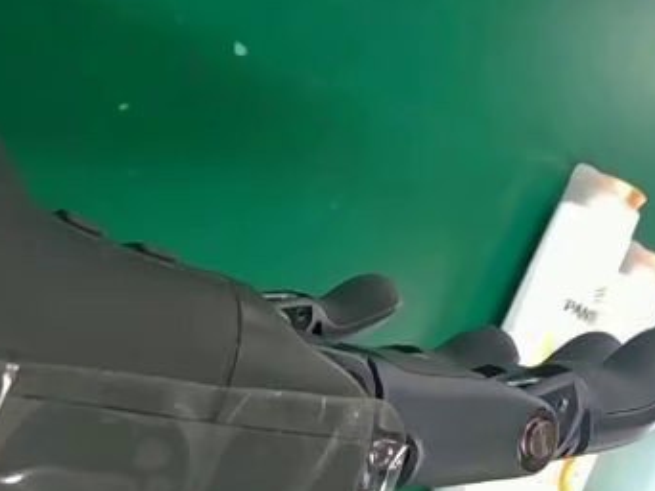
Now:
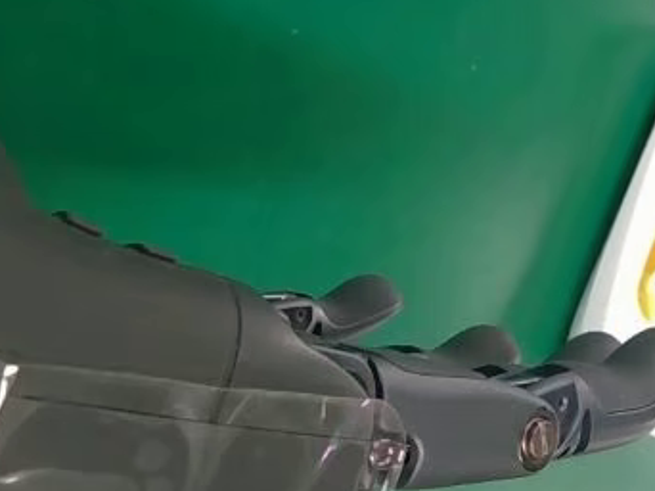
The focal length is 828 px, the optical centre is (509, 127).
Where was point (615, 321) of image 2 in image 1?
hidden
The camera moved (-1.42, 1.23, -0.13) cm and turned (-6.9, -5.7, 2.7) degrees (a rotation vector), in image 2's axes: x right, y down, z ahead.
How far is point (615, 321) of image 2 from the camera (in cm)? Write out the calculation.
Same point in image 1: hidden, so can't triangulate
Depth by eye ~ 32.0 cm
